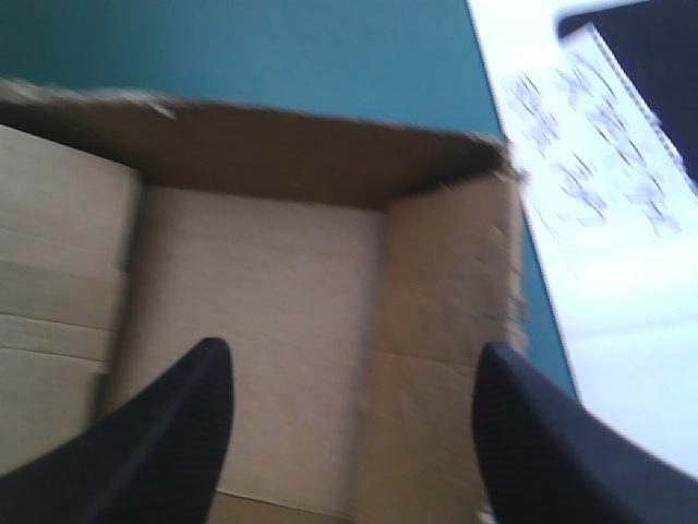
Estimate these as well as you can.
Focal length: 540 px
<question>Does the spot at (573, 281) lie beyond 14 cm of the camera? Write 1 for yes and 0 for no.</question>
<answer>1</answer>
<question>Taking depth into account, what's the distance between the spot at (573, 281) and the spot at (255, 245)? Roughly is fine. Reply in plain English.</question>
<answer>19 cm or so.</answer>
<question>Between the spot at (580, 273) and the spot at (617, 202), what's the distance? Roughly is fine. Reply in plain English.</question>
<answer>About 5 cm.</answer>
